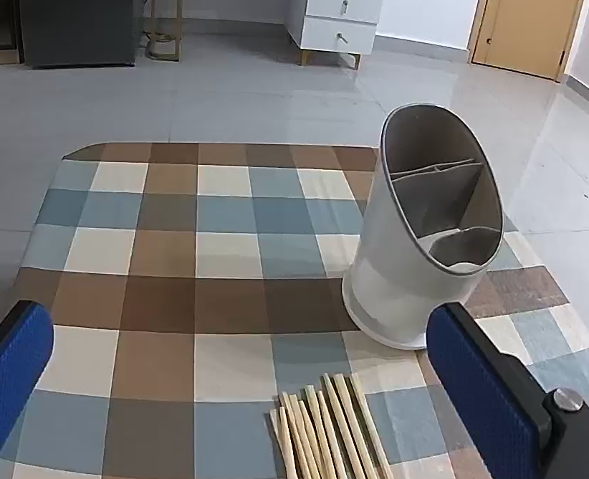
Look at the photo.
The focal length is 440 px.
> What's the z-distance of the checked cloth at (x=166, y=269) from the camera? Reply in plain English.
Roughly 0.391 m.
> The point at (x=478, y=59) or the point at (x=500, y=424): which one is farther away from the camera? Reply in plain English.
Farther: the point at (x=478, y=59)
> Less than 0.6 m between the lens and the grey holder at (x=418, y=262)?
Yep
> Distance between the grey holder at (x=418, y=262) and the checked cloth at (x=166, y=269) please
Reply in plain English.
About 0.223 m.
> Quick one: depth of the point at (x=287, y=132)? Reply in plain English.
Estimated at 1.343 m.
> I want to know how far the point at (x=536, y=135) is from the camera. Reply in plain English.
I'd estimate 1.721 m.
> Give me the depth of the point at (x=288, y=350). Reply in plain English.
Its depth is about 0.350 m.
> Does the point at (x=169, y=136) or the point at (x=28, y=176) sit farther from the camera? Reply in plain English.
That would be the point at (x=169, y=136).
